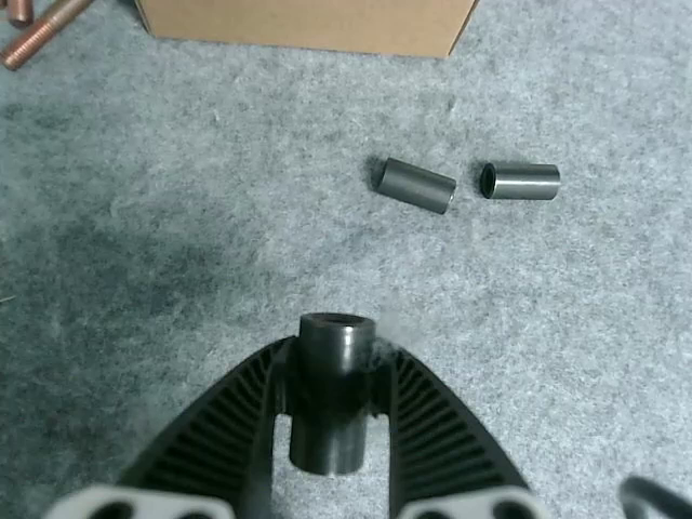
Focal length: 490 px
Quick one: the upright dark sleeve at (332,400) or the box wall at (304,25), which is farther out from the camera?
box wall
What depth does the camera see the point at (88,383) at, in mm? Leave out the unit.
195
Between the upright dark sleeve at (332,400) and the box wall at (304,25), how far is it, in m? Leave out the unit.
0.189
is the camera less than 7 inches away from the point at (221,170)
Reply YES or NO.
NO
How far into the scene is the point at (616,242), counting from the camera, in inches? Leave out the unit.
9.9
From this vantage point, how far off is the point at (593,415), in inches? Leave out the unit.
9.0
